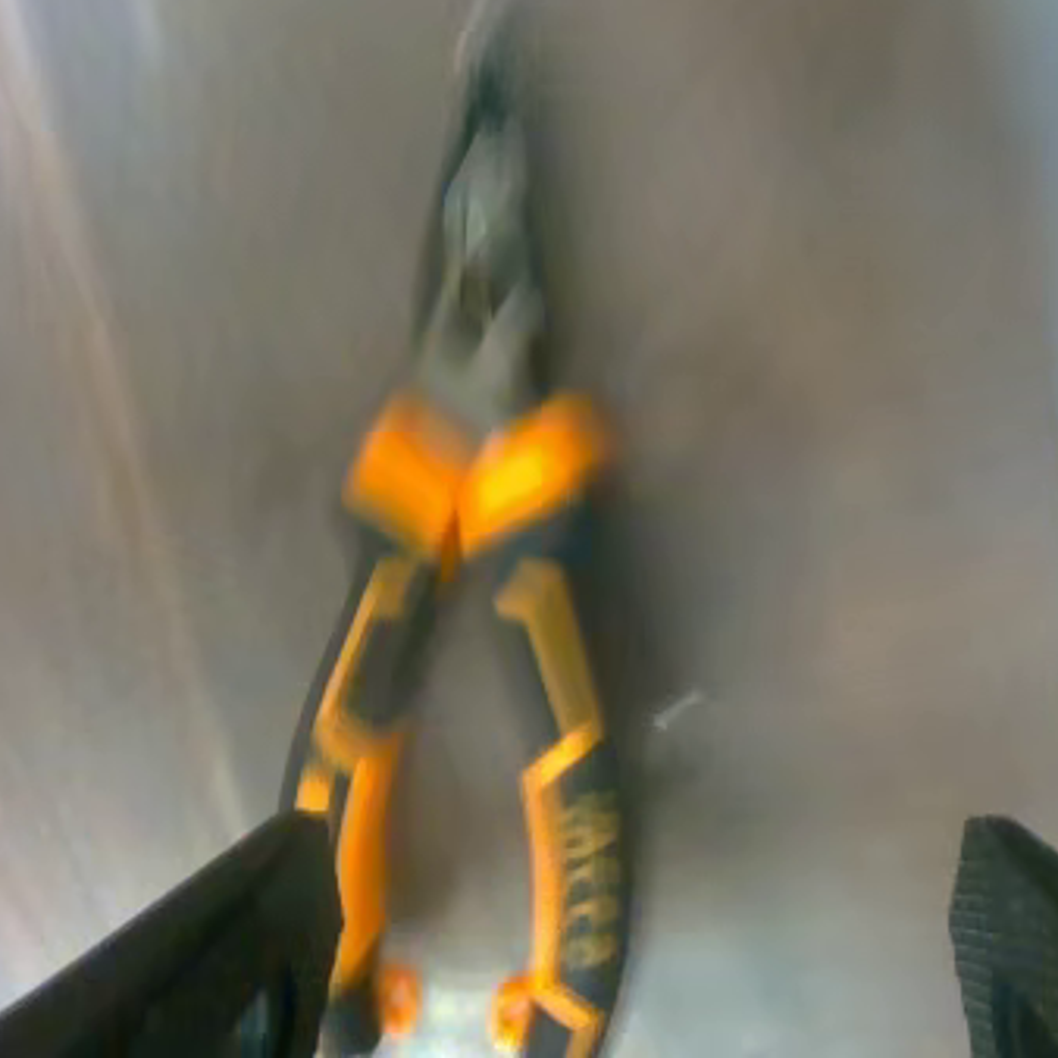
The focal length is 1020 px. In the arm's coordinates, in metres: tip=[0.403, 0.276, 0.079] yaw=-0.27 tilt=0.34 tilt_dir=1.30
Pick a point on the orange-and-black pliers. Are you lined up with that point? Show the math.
Orange-and-black pliers: at (477, 464)
Going straight down, the gripper lands at: (634, 639)
Gap right in the picture ≈ -0.027 m
Gap up in the picture ≈ 0.032 m
Picture right, in the arm's axes = (cos(yaw), sin(yaw)) = (cos(-0.27), sin(-0.27)) = (0.964, -0.267)
Picture up, in the arm's axes = (-sin(yaw), cos(yaw)) = (0.267, 0.964)
Move = gap right * picture right + gap up * picture up = -0.027 * (0.964, -0.267) + 0.032 * (0.267, 0.964) = (-0.017, 0.038) m
Goal = tip + move = (0.403, 0.276) + (-0.017, 0.038) = (0.386, 0.314) m
Distance to move = sqrt((-0.017)^2 + 0.038^2) = 0.042 m
Lined up (within 0.02 m)? 0.042 >= 0.02, so no
